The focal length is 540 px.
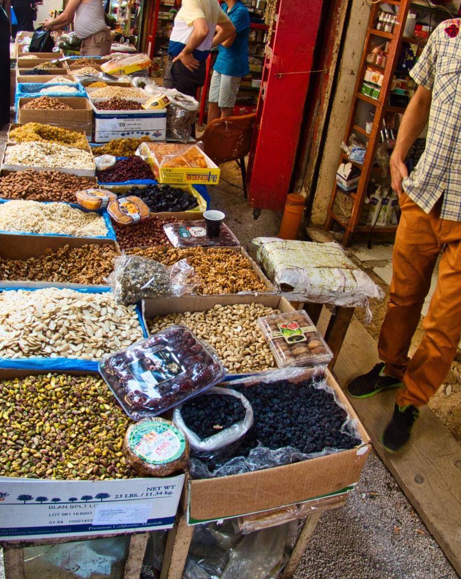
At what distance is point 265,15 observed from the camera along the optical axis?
430cm

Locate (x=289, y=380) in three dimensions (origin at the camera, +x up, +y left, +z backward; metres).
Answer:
(-0.34, -0.22, -2.11)

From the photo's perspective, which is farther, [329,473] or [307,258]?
[307,258]

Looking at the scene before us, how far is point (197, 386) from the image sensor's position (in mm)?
1843

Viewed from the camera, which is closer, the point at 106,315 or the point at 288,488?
the point at 288,488

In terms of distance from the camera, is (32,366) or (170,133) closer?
(32,366)

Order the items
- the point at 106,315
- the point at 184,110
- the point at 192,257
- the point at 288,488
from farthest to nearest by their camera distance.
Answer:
the point at 184,110 > the point at 192,257 > the point at 106,315 > the point at 288,488

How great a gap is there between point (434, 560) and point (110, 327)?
1.55 m

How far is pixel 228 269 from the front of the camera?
268cm

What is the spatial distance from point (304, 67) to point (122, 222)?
93.0 inches

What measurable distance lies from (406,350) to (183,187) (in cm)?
174

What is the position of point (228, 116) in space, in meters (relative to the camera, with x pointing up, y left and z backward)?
(1.75, 0.02, -5.37)

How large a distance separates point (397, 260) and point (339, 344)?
58cm

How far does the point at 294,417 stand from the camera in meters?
1.96

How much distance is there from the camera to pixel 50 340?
1927 millimetres

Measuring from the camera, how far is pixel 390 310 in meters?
2.78

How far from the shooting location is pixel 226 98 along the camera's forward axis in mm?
5752

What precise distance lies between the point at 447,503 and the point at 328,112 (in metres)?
3.06

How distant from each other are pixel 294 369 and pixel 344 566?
757 millimetres

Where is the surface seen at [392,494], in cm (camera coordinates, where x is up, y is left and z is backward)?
(-89, -70, -249)

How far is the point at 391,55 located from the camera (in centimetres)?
379

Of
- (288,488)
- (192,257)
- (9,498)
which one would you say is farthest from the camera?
(192,257)

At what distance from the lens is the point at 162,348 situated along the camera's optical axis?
6.36 ft
